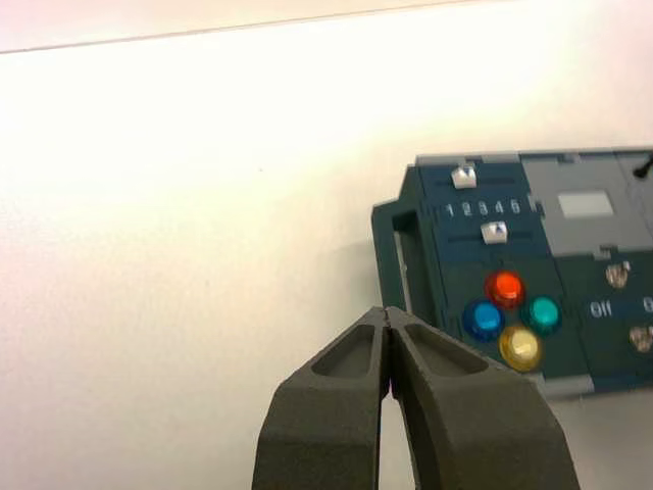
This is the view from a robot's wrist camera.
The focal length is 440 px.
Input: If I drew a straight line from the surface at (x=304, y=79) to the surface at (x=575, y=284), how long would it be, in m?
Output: Around 0.403 m.
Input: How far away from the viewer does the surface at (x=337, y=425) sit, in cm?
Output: 7.1 cm.
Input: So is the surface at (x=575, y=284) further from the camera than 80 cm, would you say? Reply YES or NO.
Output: NO.
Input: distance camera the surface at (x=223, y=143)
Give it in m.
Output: About 0.523 m from the camera.
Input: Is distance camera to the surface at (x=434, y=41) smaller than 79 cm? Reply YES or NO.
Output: YES.
